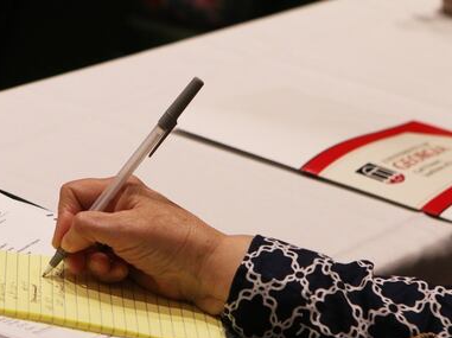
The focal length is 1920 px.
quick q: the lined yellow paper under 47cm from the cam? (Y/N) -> N
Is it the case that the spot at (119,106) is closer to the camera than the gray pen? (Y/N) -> N
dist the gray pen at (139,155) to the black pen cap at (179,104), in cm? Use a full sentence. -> From the gray pen at (139,155) to the black pen cap at (179,104) it is 4cm.
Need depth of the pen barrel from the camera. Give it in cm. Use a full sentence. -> The camera is separated from the pen barrel by 120cm.
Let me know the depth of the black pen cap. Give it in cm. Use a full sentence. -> In this image, the depth of the black pen cap is roughly 120cm.
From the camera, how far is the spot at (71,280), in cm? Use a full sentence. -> Measured from the camera, the spot at (71,280) is 119cm away.
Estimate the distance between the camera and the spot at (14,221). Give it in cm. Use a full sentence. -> Looking through the camera, the spot at (14,221) is about 126cm away.
